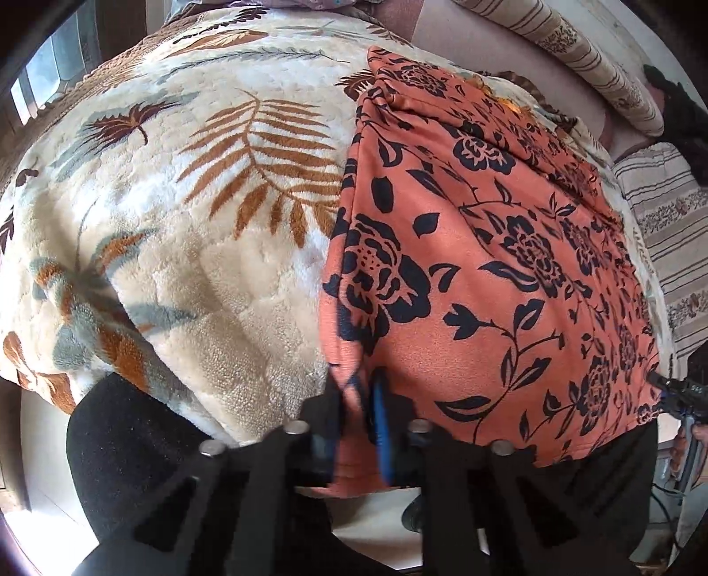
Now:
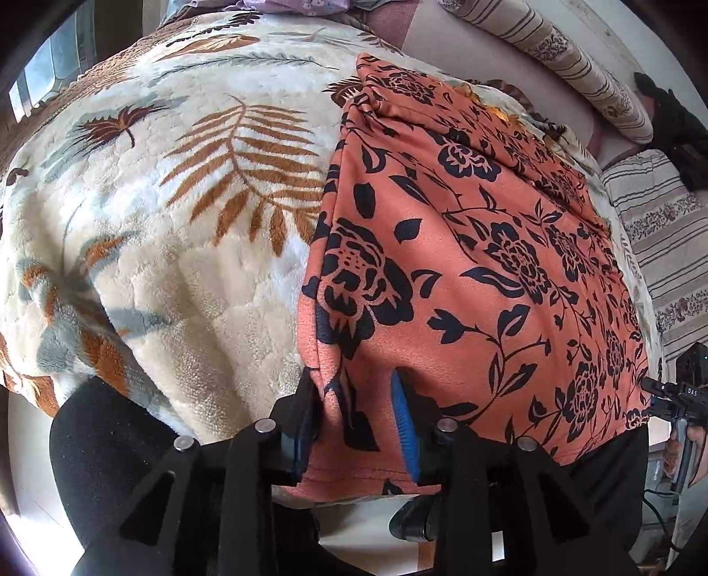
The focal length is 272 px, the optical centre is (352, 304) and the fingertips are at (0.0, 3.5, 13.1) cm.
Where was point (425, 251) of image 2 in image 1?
[443, 245]
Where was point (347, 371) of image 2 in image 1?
[367, 367]
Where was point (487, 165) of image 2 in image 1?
[501, 158]
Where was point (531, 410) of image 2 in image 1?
[545, 403]
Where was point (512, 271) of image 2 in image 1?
[527, 265]
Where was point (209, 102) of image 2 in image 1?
[221, 97]
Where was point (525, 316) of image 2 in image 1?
[540, 310]
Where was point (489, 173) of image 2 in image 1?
[503, 166]
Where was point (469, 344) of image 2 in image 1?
[482, 339]
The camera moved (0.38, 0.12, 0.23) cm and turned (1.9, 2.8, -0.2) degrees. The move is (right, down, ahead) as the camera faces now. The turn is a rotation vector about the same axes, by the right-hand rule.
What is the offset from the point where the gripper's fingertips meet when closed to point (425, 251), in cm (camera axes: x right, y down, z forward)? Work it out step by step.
In image 1: (443, 245)
Lens distortion: small
Without the rotation = (443, 245) rotated by (-1.9, -2.8, 0.2) degrees = (428, 255)
Parallax in y = 255 - 251 = 4 px, too small to triangulate
Estimated depth ~ 15.0 cm
Right of the camera = (x - centre x) * depth / focal length = (425 - 352) * 15.0 / 272 = 4.0 cm
Down from the camera = (y - centre y) * depth / focal length = (251 - 304) * 15.0 / 272 = -2.9 cm
From the fingertips = (right, down, depth) - fingertips = (4.0, -2.9, 15.0) - (0.0, 3.5, 13.1) = (4.0, -6.4, 1.9) cm
Would the fingertips close on that exact spot? no
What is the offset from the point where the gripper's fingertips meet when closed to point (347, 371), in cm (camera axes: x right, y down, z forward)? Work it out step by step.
In image 1: (367, 367)
Lens distortion: small
Without the rotation = (367, 367) rotated by (-1.9, -2.8, 0.2) degrees = (354, 377)
Parallax in x = 354 - 347 = 7 px, too small to triangulate
Estimated depth ~ 11.2 cm
Right of the camera = (x - centre x) * depth / focal length = (347 - 352) * 11.2 / 272 = -0.2 cm
Down from the camera = (y - centre y) * depth / focal length = (371 - 304) * 11.2 / 272 = 2.8 cm
From the fingertips = (right, down, depth) - fingertips = (-0.2, 2.8, 11.2) - (0.0, 3.5, 13.1) = (-0.2, -0.7, -1.9) cm
Would the fingertips close on that exact spot? maybe
